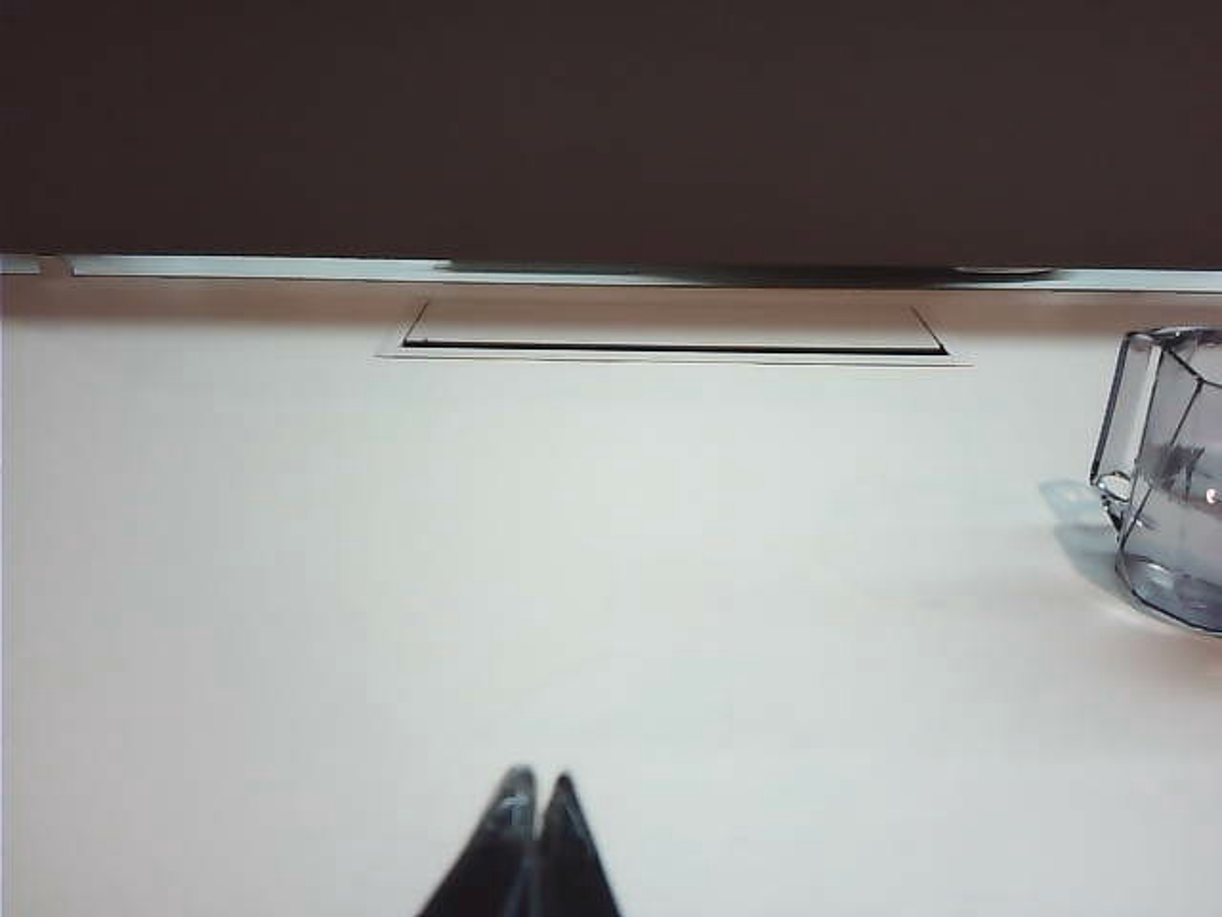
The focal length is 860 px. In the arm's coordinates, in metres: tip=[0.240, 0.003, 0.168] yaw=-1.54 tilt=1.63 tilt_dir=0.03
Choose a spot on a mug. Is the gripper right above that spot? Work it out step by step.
Mug: at (1169, 480)
Going straight down, the gripper lands: below the image
Gap right in the image: about 0.218 m
Gap up in the image: about 0.235 m
Image right, in the arm's axes = (cos(yaw), sin(yaw)) = (cos(-1.54), sin(-1.54)) = (0.031, -1.000)
Image up, in the arm's axes = (-sin(yaw), cos(yaw)) = (1.000, 0.031)
Move = gap right * image right + gap up * image up = 0.218 * (0.031, -1.000) + 0.235 * (1.000, 0.031) = (0.242, -0.211) m
Goal = tip + move = (0.240, 0.003) + (0.242, -0.211) = (0.482, -0.208) m
Length of the move = sqrt(0.242^2 + (-0.211)^2) = 0.321 m
Lined up (within 0.02 m)? 0.321 >= 0.02, so no
